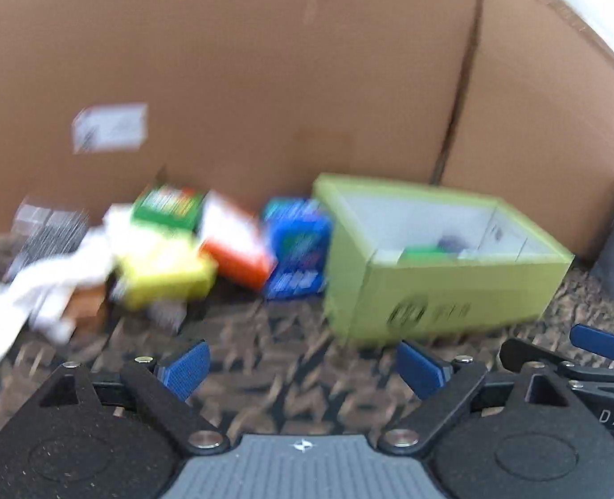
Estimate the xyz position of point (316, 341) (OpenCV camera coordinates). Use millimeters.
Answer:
(7, 70, 246)

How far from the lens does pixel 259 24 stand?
0.264 meters

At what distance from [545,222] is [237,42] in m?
0.542

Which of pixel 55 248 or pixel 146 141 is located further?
pixel 146 141

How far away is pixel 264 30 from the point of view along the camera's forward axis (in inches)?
10.56

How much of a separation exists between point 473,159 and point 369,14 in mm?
224

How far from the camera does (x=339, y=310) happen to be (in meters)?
0.263

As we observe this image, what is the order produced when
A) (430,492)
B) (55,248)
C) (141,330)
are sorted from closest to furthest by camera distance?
1. (430,492)
2. (141,330)
3. (55,248)

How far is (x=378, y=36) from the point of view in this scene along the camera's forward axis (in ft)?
0.952

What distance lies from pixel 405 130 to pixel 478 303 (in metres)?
0.209

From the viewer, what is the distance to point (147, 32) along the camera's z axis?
24.1 centimetres

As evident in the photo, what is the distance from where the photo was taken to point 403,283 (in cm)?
22.6

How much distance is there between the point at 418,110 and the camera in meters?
0.342

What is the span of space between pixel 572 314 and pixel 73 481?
1.702ft

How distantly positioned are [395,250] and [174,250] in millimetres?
259

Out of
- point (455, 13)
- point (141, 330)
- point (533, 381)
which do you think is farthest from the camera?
point (455, 13)

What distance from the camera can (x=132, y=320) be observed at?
0.224 meters

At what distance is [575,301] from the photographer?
1.251 ft

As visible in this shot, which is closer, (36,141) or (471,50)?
(36,141)

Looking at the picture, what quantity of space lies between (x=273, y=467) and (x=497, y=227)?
455mm

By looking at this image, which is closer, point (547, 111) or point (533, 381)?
point (533, 381)

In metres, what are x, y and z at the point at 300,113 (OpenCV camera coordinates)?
(-0.006, -0.139, 0.321)

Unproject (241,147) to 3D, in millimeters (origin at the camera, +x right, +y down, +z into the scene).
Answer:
(-67, -105, 326)
